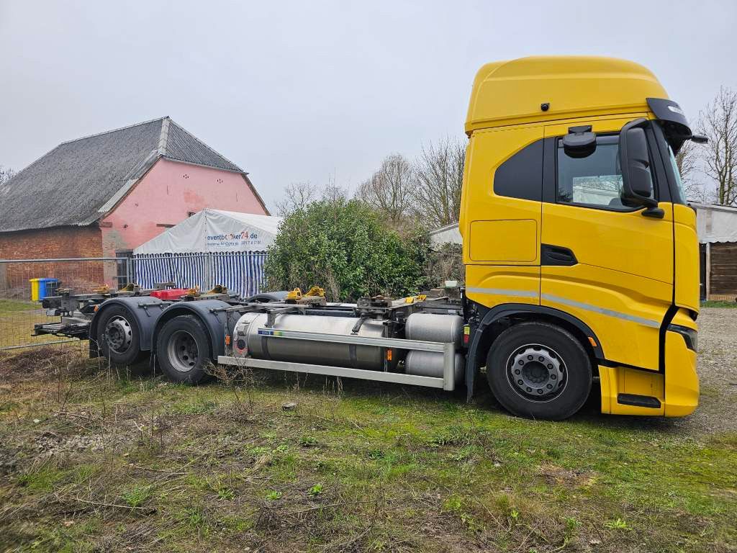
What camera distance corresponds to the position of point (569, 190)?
5.20 metres

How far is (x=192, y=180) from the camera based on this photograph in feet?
95.7

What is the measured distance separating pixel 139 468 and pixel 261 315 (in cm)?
323

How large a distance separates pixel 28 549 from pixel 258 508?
1.32 meters

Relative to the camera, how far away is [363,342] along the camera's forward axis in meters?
6.33

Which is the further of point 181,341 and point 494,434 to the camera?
point 181,341

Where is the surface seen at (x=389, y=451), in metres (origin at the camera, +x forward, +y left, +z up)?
(4.61, -0.18, -1.51)

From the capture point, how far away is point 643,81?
5.06 m

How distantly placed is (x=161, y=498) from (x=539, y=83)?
4998mm

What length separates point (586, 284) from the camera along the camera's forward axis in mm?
5098

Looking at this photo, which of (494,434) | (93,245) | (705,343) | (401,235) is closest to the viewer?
(494,434)

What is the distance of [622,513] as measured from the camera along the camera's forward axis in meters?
3.49

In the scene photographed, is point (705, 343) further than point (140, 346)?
Yes

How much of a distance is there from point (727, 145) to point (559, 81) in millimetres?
26971

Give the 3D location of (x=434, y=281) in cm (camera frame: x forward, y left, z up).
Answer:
(1666, -205, -15)

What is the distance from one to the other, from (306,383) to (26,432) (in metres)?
3.38

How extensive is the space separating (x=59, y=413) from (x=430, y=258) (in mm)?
12796

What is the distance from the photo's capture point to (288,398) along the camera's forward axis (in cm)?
664

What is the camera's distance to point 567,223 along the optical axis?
16.9 feet

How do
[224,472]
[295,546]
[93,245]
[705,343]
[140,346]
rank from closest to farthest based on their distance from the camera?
[295,546], [224,472], [140,346], [705,343], [93,245]

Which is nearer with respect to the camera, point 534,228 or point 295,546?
point 295,546

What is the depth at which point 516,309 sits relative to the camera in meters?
5.41

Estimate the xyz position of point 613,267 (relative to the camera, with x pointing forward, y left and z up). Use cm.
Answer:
(495, -226, 8)
